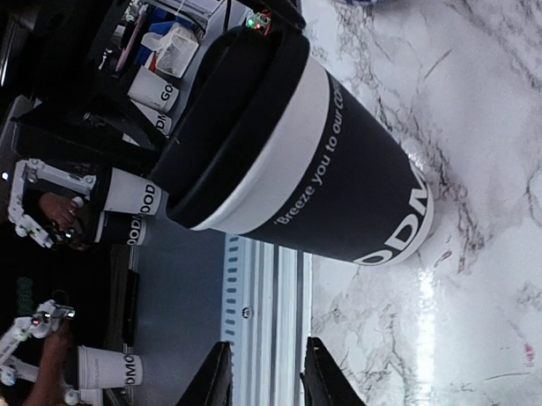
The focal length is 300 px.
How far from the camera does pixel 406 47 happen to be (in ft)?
0.614

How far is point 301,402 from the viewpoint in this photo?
0.638ft

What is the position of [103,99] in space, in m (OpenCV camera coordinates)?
(-0.086, -0.053, 0.134)

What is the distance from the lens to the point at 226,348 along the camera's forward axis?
0.085m

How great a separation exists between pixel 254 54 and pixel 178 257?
381 mm

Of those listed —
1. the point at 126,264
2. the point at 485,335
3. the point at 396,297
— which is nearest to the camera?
the point at 485,335

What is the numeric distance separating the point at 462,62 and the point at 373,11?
10.7cm

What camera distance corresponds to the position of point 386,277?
0.557ft

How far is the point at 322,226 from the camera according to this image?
4.26 inches

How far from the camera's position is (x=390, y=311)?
0.530 feet

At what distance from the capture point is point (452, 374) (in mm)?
121

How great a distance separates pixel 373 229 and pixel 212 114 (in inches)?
3.05

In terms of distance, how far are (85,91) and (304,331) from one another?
0.210 m

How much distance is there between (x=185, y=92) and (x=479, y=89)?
0.547 m

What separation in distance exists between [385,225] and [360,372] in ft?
0.348

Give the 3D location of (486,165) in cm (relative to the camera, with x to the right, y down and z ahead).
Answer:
(11.5, -2.0, 13.4)

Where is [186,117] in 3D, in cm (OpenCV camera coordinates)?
(-2.4, -2.4, 8.1)

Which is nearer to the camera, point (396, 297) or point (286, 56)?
point (286, 56)

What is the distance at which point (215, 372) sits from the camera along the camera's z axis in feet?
0.236

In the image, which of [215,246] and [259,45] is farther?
[215,246]

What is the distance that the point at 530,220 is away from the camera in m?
0.110

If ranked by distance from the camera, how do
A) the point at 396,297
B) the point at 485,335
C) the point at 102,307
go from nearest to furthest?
the point at 485,335, the point at 396,297, the point at 102,307

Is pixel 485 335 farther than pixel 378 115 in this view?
No
